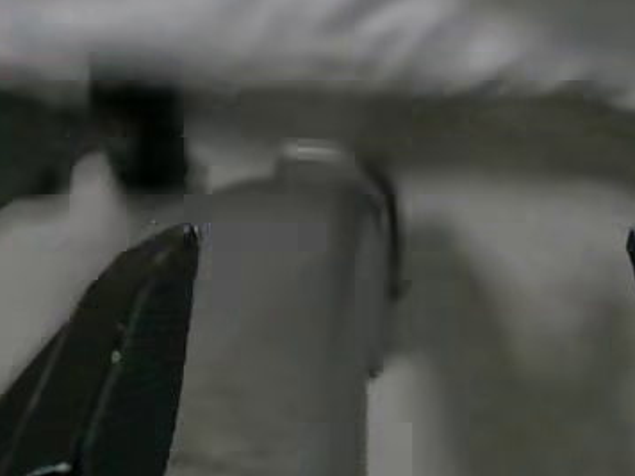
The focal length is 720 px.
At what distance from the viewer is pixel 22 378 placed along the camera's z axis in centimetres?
8.0

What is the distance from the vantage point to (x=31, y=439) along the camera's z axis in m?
0.072

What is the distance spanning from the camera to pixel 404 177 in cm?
58.7

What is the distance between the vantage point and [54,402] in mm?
76

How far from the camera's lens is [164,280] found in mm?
96

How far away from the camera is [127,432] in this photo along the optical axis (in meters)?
0.081

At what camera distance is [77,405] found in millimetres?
75
